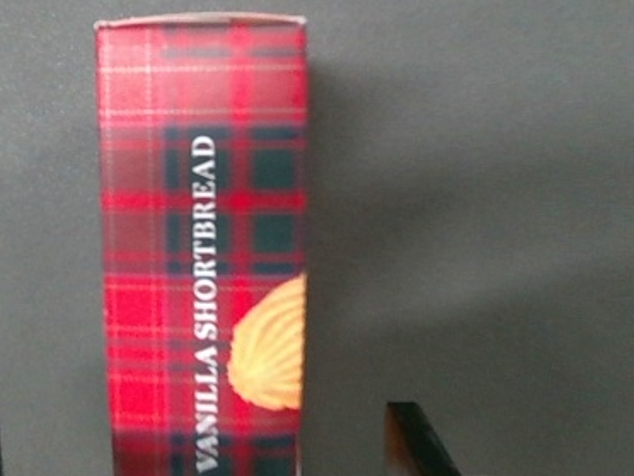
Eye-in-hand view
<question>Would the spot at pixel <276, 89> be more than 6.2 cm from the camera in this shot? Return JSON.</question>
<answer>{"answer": true}</answer>
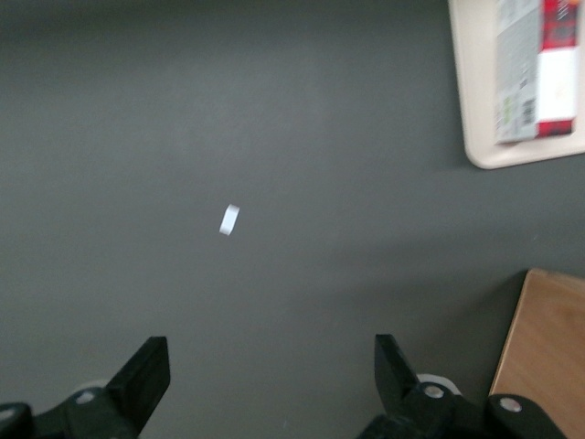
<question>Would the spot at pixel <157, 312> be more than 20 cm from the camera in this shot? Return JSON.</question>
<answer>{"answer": true}</answer>
